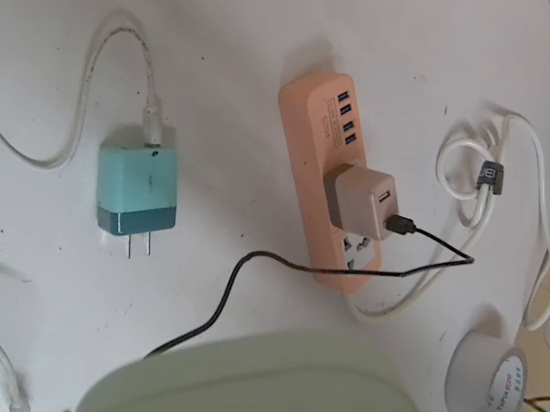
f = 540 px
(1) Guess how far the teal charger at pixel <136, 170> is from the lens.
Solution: Around 29.6 cm.
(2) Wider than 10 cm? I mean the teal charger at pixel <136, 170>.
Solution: No.
